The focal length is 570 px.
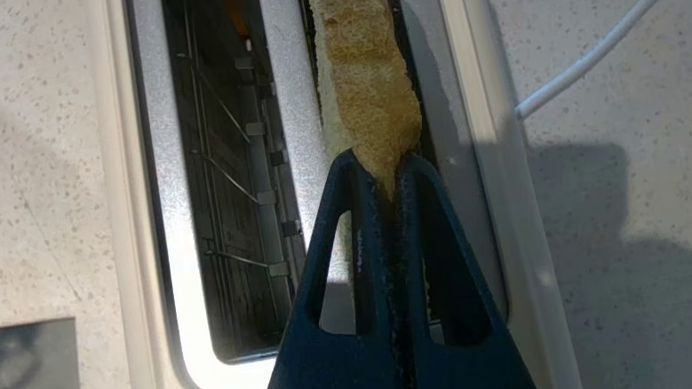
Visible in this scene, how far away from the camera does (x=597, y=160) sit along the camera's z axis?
0.329 metres

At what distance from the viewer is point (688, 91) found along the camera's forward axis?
334mm

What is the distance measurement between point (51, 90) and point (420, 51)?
0.850ft

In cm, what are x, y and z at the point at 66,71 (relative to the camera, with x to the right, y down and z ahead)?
(-16.7, -7.4, 33.8)

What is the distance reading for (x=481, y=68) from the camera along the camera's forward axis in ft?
0.547

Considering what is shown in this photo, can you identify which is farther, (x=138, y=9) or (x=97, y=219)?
(x=97, y=219)

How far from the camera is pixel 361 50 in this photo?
4.23 inches

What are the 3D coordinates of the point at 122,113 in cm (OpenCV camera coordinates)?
(-6.5, -2.4, 16.6)

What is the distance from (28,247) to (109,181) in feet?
0.635

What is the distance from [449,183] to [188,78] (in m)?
0.085

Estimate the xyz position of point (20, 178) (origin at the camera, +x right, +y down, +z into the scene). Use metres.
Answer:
(-0.190, -0.009, 0.328)

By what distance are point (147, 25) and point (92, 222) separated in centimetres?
18.8

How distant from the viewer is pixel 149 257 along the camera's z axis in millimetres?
160

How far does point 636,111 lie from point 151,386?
0.299 meters

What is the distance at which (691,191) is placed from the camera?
0.326 m

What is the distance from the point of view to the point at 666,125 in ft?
1.086

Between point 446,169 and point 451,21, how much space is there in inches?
1.72

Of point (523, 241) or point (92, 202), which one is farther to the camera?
point (92, 202)

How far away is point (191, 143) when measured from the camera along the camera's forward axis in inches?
6.67

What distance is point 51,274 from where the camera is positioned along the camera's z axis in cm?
32.0
